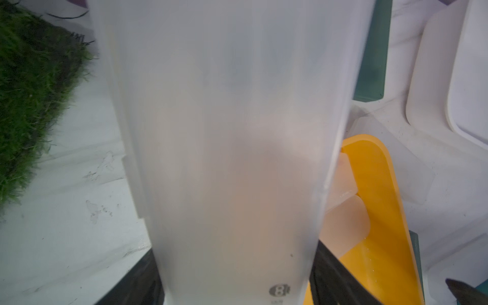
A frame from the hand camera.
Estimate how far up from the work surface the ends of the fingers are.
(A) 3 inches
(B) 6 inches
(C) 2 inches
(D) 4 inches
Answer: (B)
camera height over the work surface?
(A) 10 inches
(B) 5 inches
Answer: (A)
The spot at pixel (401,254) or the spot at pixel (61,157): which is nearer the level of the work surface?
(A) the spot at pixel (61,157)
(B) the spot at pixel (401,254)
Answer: (A)
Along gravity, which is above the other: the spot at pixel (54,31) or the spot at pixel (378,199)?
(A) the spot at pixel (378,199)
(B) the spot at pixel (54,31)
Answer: (A)
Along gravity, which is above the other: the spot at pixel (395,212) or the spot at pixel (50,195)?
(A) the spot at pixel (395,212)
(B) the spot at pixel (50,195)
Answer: (A)
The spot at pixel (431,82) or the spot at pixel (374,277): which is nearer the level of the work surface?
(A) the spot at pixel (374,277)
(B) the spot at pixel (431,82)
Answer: (A)
